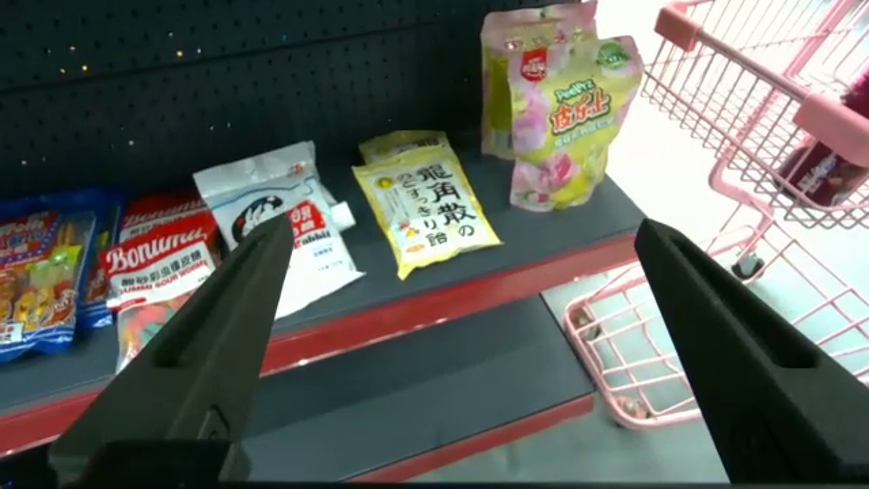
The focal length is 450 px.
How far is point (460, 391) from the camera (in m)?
0.837
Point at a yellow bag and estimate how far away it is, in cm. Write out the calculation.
Position in the image: (412, 178)
Edge pixels: (376, 217), (466, 178)
Apparent span = √((466 − 376)² + (217 − 178)²) = 98 px
True span ≈ 13.2 cm
Depth = focal length × true span ÷ apparent span = 450 × 13.2 ÷ 98 = 60.6 cm
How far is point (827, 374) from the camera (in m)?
0.078
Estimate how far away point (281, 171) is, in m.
0.560
